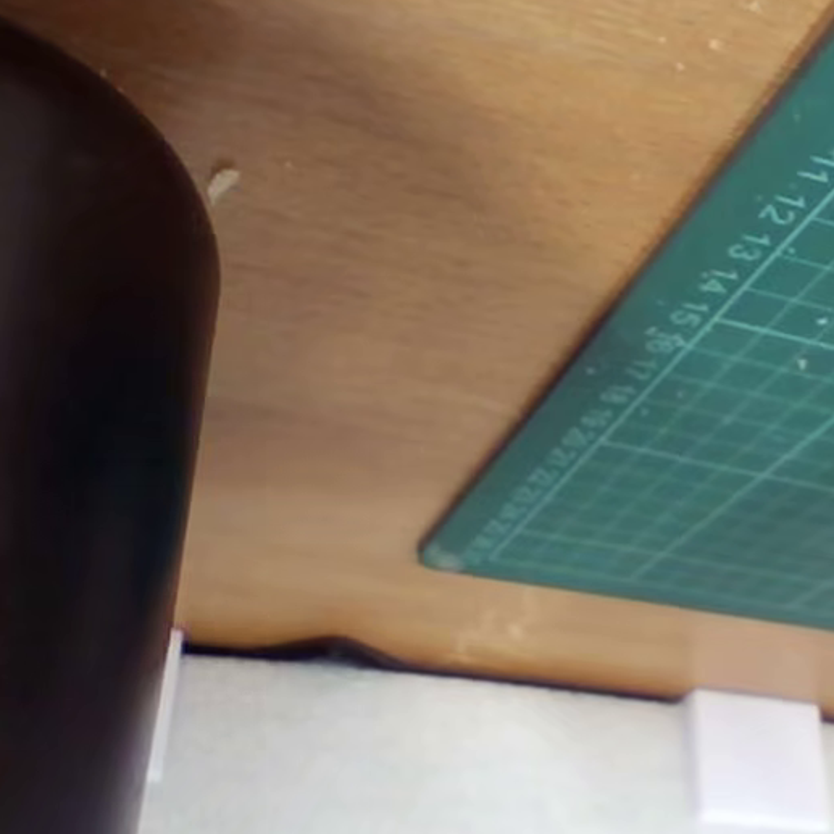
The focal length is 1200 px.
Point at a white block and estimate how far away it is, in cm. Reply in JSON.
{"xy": [758, 760], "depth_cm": 62.4}
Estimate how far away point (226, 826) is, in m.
0.527
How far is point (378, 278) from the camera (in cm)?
29.6
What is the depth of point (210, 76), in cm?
23.7
